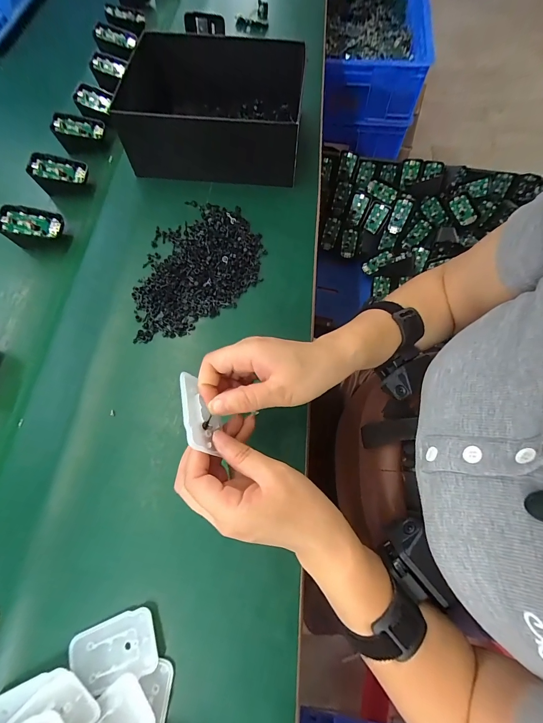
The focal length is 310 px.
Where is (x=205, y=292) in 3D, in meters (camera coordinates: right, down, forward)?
(-0.079, -0.083, 0.378)

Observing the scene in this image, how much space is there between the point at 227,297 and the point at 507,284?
0.272 m

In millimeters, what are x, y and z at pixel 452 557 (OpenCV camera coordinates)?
(120, 130, 208)

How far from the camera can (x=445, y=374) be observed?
0.248m

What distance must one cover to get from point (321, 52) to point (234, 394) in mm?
702

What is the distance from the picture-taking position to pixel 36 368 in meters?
0.354

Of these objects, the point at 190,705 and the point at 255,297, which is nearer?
the point at 190,705

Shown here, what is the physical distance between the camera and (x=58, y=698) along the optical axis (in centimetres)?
22.9

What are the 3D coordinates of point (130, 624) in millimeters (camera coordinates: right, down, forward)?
(-116, 216, 257)

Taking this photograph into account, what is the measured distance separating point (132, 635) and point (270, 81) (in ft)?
2.189

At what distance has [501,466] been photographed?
0.189 metres

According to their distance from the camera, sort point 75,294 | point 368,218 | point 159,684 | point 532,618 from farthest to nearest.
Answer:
point 368,218, point 75,294, point 159,684, point 532,618

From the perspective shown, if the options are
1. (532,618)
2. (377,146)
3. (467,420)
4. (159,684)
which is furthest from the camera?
(377,146)

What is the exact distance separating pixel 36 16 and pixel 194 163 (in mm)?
634

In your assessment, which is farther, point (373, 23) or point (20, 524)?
point (373, 23)

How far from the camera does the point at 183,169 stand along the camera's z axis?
0.431 m

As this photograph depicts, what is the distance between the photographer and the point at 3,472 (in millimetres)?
315

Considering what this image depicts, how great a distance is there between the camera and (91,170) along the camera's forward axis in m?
0.460

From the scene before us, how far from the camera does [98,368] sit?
350 mm

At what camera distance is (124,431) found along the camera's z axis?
1.061 feet

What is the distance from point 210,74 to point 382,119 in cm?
59.1

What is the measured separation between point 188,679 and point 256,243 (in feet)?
1.476

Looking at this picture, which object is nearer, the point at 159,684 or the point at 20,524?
the point at 159,684
